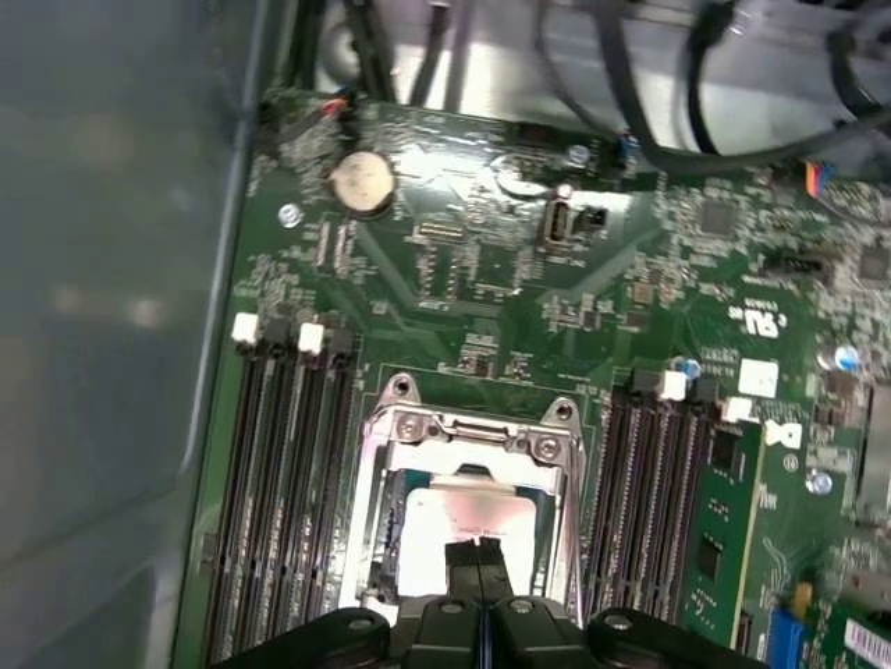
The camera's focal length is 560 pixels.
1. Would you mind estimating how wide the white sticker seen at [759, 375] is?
14mm
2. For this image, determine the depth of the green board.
189mm
